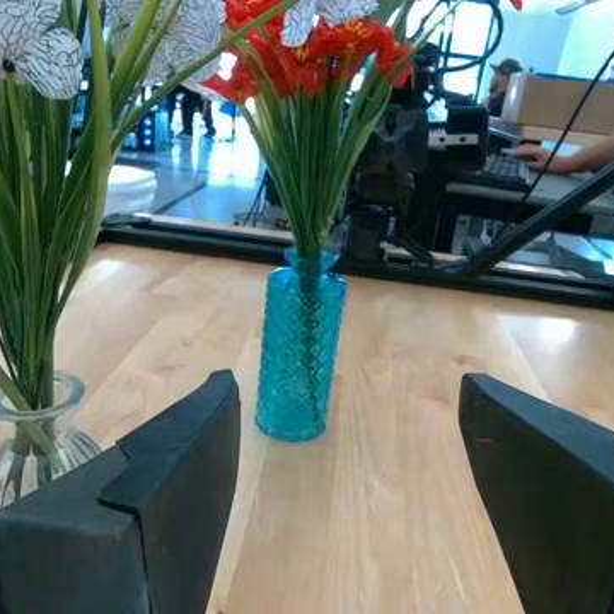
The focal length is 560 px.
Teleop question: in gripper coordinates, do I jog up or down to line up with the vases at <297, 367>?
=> down
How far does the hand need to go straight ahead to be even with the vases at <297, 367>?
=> 0.238 meters
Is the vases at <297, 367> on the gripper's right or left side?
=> left
